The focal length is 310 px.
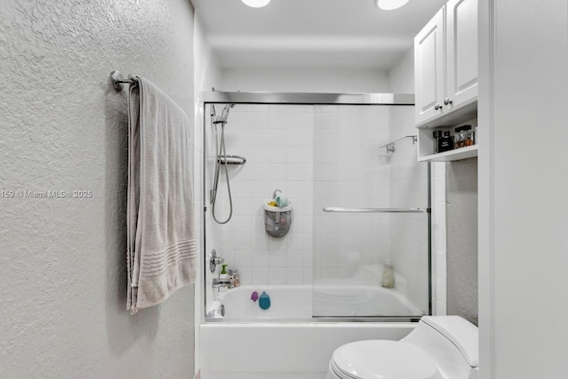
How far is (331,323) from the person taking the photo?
1.92 meters

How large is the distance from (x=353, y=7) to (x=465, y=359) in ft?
6.27

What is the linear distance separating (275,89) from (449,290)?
2047 mm

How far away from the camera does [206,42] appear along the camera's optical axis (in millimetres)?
2220

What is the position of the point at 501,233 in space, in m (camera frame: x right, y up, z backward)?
(0.48, -0.10, -0.69)

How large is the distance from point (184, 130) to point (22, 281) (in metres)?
0.81

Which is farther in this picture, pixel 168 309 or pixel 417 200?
pixel 417 200

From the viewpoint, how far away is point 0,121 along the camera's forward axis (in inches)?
21.6

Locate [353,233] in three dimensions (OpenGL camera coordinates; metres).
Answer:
(0.45, -0.29, -2.01)

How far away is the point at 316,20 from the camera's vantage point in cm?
201

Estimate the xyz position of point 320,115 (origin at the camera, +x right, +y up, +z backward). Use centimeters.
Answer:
(24, 48, -204)

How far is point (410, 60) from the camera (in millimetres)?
2361

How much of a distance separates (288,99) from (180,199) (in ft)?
3.67

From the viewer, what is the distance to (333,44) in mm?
2341

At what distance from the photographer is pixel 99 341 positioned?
2.75 ft

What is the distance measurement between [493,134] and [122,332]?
1.17 meters

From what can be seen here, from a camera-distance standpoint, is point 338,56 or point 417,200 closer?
point 417,200

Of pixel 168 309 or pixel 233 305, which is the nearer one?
pixel 168 309

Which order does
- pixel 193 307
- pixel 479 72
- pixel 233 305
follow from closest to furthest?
1. pixel 479 72
2. pixel 193 307
3. pixel 233 305

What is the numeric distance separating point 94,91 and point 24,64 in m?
0.23

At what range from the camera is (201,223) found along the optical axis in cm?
197

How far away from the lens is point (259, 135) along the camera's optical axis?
2690 mm

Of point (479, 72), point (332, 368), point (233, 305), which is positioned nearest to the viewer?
point (479, 72)
